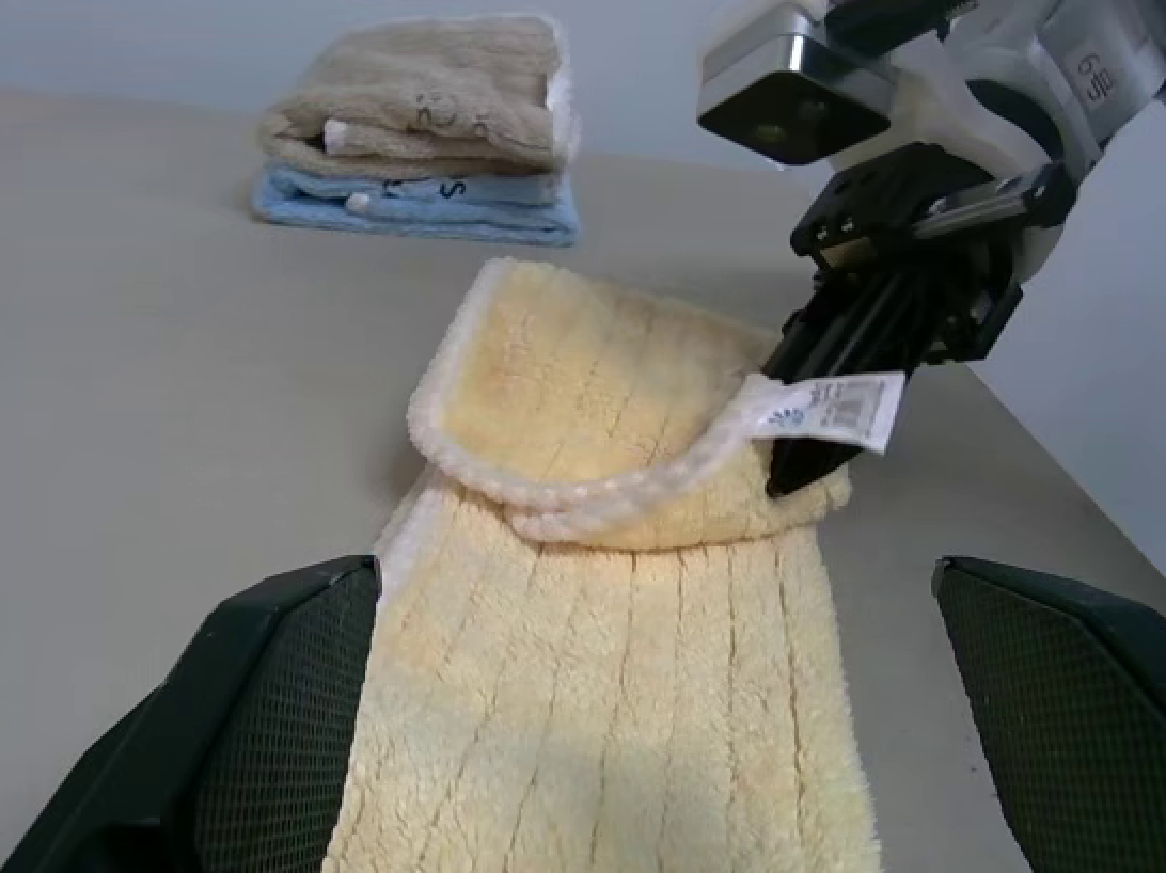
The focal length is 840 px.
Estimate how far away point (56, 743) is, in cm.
15.7
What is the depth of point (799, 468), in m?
0.226
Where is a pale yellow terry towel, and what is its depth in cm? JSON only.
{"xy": [609, 820], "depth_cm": 14.9}
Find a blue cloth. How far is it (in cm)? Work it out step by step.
Position in the image: (530, 212)
Opposite edges: (255, 191), (575, 212)
Size in pixels = sqrt((575 - 255)^2 + (212 - 191)^2) = 321 px
True size: about 15.6 cm
Depth = focal length * true size / size in pixels = 840 * 15.6 / 321 = 40.8 cm
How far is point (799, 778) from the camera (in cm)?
16.7
